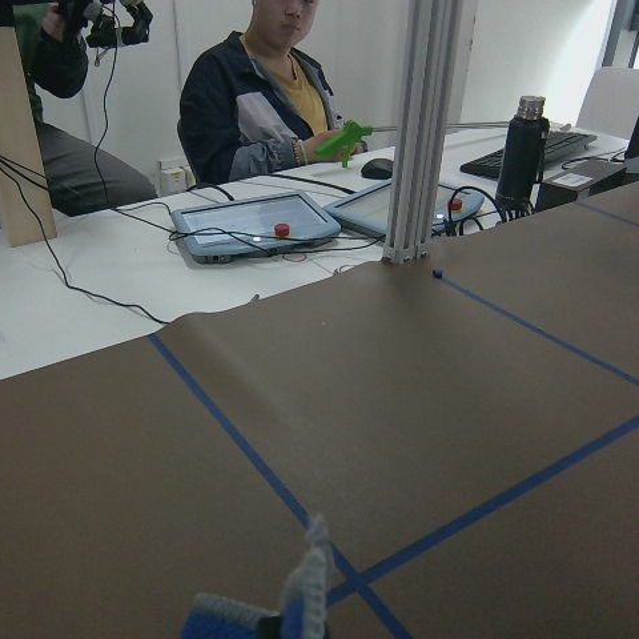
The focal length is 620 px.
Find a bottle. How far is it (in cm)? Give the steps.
Position in the image: (521, 169)
Opposite edges: (503, 154), (542, 162)
Size in pixels = √((542 - 503)² + (162 - 154)²) = 40 px
Actual size ≈ 7.8 cm
Distance = focal length · actual size / size in pixels = 620 · 7.8 / 40 = 120.9 cm
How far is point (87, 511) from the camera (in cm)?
52.0
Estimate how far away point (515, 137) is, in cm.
126.1
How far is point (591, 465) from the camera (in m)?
0.550
